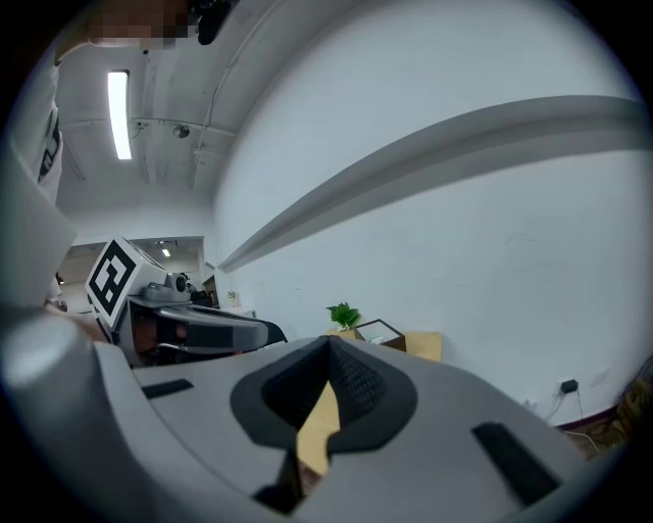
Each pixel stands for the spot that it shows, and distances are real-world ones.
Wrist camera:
Q1. How far off is the spot at <251, 260> from the spot at <352, 231>? Reply in plain English.
A1. approx 1463 mm

Q2. Along the optical axis, what's the offset from the spot at <352, 231> to the spot at <210, 149>? Reply in plain English.
A2. About 969 mm.

Q3. Hey, which is nearer the camera, the spot at <305, 169> or the spot at <312, 405>? Reply in plain English.
A3. The spot at <312, 405> sits closer.

Q4. For the spot at <251, 260> and the spot at <405, 224>, which is farther from the camera? Reply in plain English.
A4. The spot at <251, 260> is the more distant one.

Q5. What's the depth to the spot at <344, 207>? Reply in plain English.
A5. 817 mm.

Q6. Could you work out the distance between the spot at <344, 207> and the spot at <305, 169>? Reply in plain English.
A6. roughly 306 mm

Q7. Estimate the real-world distance between the spot at <405, 224> and the spot at <210, 149>. Reply in plain English.
A7. About 2953 mm.

